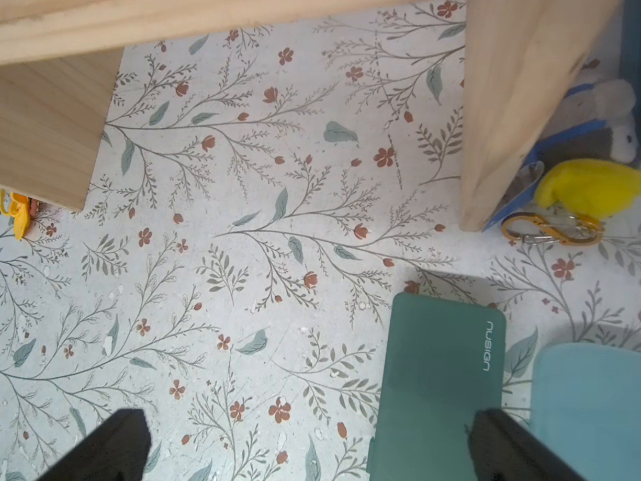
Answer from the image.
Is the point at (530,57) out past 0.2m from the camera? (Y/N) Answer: N
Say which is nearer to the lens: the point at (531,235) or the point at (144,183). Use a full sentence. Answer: The point at (531,235) and the point at (144,183) differ in depth, and the closer of them is the point at (531,235).
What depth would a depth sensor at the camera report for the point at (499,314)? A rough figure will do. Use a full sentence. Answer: Seen from the camera, the point at (499,314) lies at a depth of 0.22m.
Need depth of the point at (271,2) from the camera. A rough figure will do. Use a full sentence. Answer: Measured from the camera, the point at (271,2) is 0.08m away.
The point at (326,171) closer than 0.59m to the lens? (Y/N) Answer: Y
